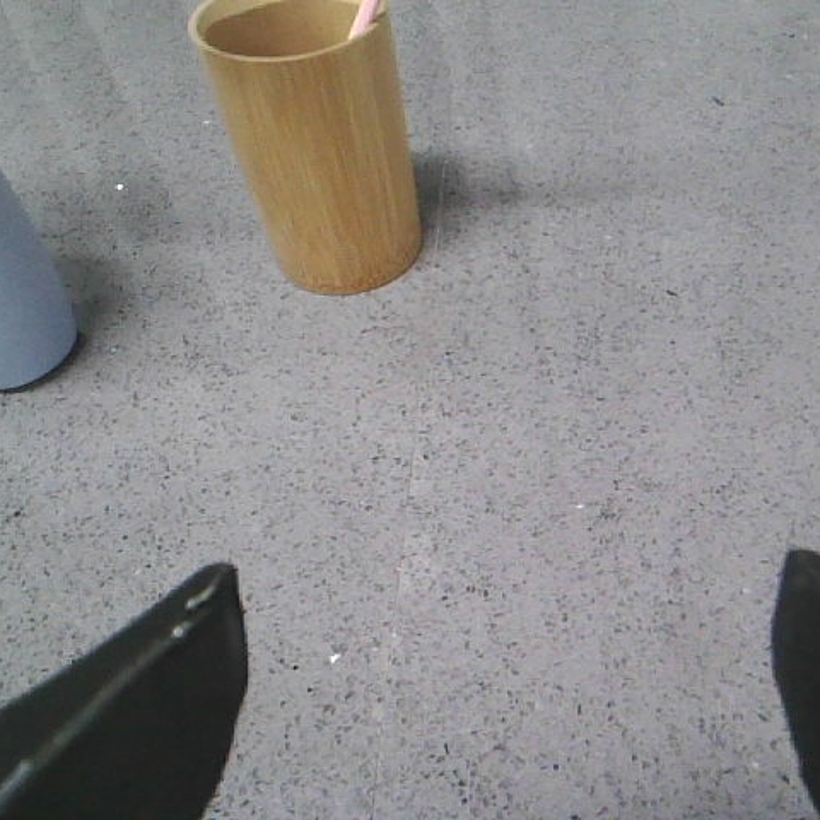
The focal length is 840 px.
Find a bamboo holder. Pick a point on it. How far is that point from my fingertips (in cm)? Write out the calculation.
Where the fingertips would meet: at (528, 621), depth ≈ 11.7 cm
Bamboo holder: at (310, 98), depth ≈ 34.5 cm
Ahead = object depth − fingertip depth = 34.5 − 11.7 = 22.8 cm
Right of the fingertips ≈ -8.3 cm
Down from the fingertips ≈ -15.1 cm
Distance = √(ahead² + right² + down²) = √(22.8² + (-8.3)² + (-15.1)²) = 28.6 cm
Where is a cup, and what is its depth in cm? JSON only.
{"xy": [21, 323], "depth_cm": 37.5}
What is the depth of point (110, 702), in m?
0.079
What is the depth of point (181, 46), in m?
0.603
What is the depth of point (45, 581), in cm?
33.7
